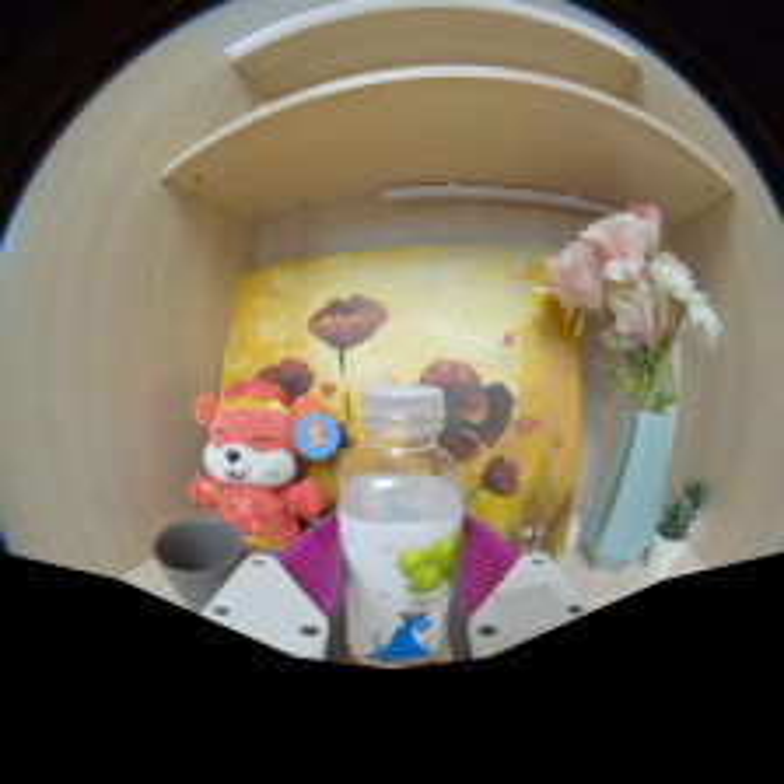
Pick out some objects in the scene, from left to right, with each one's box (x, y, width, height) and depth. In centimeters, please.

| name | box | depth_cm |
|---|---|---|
| gray cup | [154, 518, 91, 94] | 21.6 |
| red plush toy | [186, 382, 140, 171] | 28.5 |
| yellow floral painting | [220, 245, 361, 311] | 34.7 |
| light blue vase | [581, 410, 87, 164] | 23.8 |

